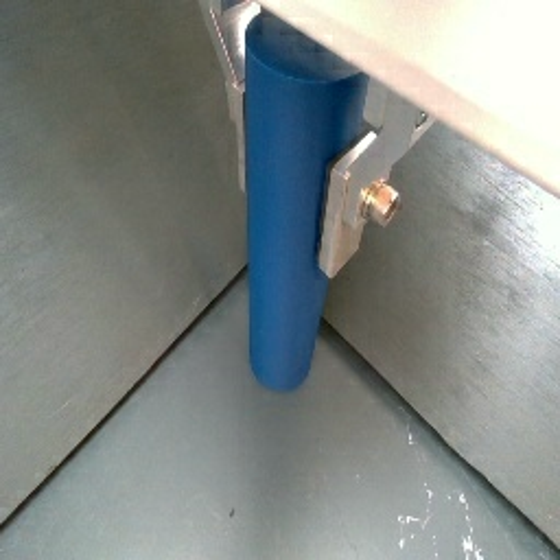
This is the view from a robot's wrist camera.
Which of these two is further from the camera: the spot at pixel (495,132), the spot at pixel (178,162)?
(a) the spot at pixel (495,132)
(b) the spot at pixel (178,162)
b

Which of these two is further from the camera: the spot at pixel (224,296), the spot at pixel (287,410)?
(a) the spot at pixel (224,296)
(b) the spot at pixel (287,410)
a

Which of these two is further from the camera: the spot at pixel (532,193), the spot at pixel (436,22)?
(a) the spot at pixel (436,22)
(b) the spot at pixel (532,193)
b

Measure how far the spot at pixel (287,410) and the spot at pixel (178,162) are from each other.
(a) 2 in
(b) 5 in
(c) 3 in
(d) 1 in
b

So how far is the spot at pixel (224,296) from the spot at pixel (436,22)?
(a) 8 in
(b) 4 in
a

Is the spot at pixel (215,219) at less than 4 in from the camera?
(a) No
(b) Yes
a

